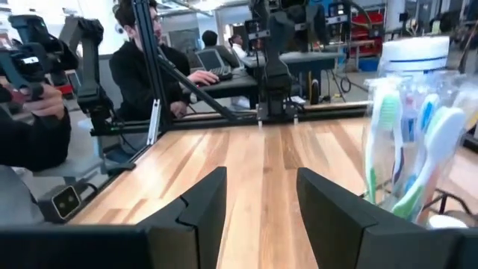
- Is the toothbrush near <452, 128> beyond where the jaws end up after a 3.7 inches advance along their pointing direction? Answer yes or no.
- no
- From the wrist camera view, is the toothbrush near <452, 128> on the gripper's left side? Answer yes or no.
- no
